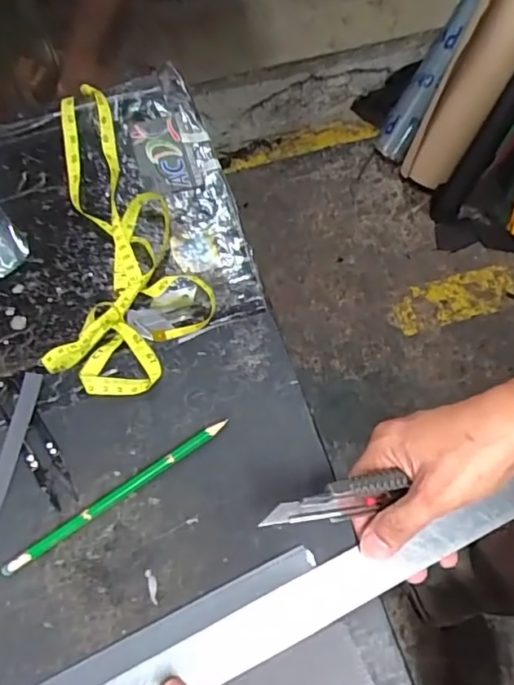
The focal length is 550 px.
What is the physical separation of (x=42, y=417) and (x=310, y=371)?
40.33 inches

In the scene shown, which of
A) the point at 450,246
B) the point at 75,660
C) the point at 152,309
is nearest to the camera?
the point at 75,660

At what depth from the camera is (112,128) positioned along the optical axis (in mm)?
545

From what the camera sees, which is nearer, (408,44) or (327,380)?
(327,380)

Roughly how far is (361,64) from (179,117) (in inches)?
50.08

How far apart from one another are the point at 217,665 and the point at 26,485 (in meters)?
0.168

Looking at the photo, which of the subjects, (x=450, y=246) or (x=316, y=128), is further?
(x=316, y=128)

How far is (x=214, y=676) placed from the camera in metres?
0.322

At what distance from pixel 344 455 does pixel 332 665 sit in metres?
0.949

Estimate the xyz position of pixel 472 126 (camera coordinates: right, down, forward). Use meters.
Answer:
(0.576, -0.575, 1.472)

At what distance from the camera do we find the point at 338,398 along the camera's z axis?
133.9cm

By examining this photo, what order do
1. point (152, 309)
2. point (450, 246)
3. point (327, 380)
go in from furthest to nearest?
1. point (450, 246)
2. point (327, 380)
3. point (152, 309)

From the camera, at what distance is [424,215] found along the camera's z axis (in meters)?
1.599

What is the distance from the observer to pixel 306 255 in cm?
152.7

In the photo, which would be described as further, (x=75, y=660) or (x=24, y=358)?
(x=24, y=358)

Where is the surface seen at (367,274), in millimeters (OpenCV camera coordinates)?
(302, -185, 1510)

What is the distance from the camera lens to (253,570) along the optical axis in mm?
347

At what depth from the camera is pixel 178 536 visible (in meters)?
0.357

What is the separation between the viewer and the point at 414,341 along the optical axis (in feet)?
4.674

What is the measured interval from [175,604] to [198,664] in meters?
0.036

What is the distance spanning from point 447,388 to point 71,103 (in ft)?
3.600

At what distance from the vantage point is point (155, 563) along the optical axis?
1.149 feet

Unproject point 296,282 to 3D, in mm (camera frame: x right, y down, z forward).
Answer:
(108, -165, 1509)
